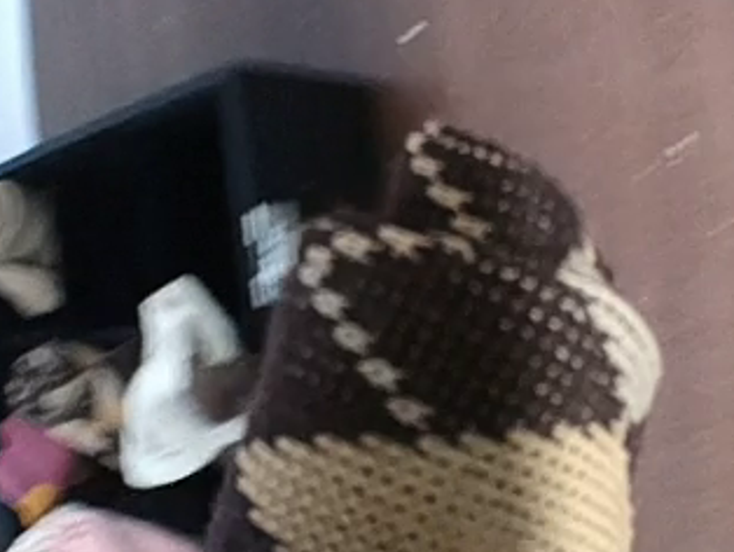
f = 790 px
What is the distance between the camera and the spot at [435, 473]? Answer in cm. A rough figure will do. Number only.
6
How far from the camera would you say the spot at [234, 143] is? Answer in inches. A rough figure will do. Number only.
10
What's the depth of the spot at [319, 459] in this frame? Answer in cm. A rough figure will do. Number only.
6
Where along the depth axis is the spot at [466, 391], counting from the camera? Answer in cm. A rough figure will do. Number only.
6
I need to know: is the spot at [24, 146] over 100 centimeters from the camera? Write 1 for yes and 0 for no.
0
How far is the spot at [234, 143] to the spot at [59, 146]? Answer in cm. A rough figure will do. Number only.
11
